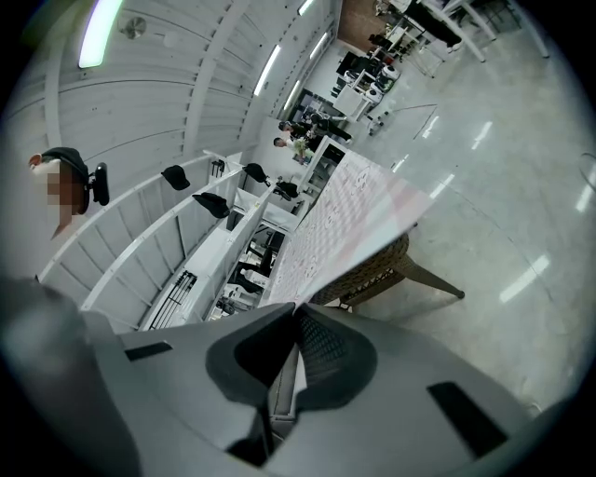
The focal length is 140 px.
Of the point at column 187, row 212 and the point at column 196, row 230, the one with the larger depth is the point at column 196, row 230.
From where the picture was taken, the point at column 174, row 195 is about 39.7 inches away.
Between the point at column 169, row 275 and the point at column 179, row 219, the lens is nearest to the point at column 179, row 219.
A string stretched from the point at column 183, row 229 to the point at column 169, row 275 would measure 17.8 inches.
